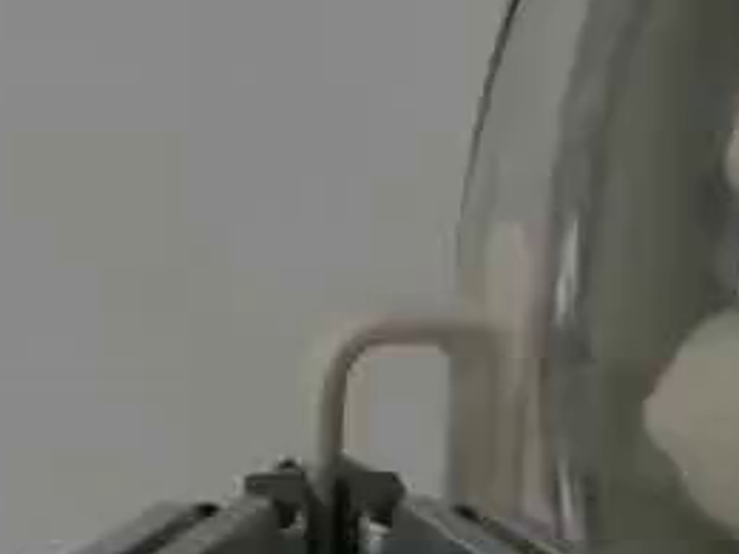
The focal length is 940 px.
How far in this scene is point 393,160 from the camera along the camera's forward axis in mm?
520

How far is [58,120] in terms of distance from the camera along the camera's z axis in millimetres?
488

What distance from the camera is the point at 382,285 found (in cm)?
53.4

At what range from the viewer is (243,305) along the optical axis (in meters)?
0.52

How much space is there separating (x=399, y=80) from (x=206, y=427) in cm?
22.0

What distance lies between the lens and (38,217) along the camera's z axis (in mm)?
492

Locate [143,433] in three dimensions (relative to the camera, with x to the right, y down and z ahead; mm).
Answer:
(-127, 87, 518)

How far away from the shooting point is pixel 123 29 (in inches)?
19.32

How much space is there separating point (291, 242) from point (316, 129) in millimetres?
65

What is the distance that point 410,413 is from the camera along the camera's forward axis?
0.53 metres

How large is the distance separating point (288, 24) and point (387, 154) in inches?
3.51

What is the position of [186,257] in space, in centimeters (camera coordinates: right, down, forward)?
(-10.3, -1.1, 51.6)

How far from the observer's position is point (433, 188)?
52.7cm

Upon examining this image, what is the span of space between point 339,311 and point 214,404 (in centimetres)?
8.8

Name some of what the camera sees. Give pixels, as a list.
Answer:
- cover (621, 231)
